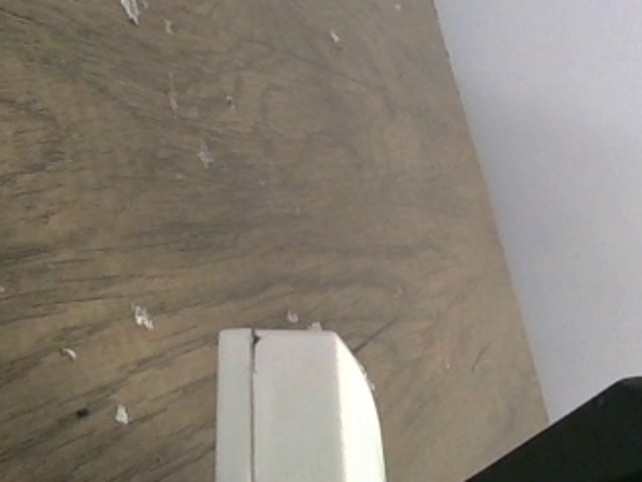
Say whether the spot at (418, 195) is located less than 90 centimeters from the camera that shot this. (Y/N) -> Y.
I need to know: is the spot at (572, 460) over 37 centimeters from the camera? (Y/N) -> N.
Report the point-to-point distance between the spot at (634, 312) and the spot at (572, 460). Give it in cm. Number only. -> 56.2
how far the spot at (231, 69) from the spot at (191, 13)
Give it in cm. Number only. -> 2.3
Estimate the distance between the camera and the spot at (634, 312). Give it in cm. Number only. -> 68.0
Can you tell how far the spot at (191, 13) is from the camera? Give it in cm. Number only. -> 23.4
